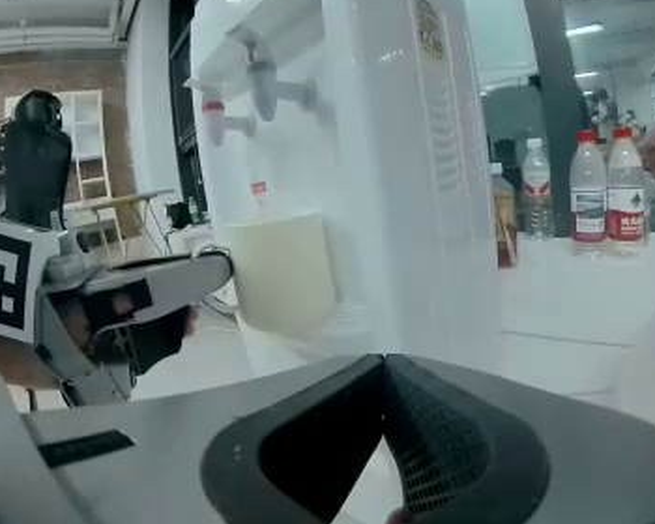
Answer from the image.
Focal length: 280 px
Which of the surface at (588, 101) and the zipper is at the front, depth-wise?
The camera can't see the zipper from here.
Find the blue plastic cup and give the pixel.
I'd need a view that shows the blue plastic cup, and this one doesn't.
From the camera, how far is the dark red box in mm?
No dark red box in view, so I can't say.
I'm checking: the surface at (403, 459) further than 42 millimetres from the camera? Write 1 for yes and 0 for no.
1
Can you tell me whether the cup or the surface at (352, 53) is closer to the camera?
The surface at (352, 53)
